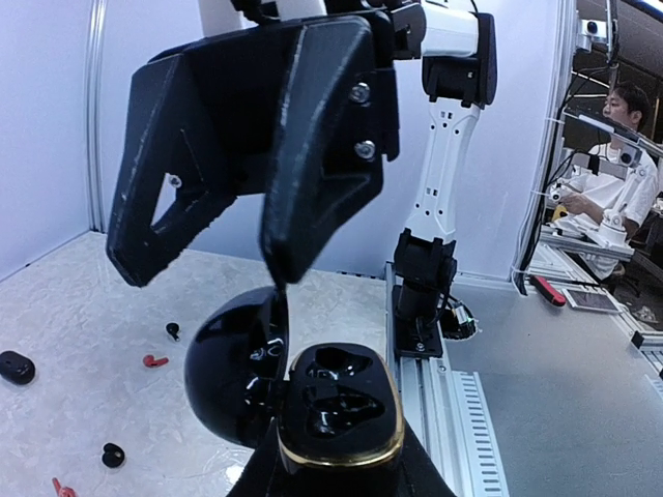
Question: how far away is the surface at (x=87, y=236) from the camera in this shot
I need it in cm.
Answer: Maybe 72.6 cm.

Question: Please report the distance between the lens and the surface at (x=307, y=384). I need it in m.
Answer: I'd say 0.076 m.

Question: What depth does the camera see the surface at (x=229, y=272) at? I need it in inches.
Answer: The camera is 25.9 in from the surface at (x=229, y=272).

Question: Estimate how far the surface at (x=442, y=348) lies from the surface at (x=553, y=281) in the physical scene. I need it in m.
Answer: About 0.473 m apart.

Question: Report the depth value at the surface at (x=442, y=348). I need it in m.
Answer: I'd say 0.496 m.

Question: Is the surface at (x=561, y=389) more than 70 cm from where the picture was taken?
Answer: nope

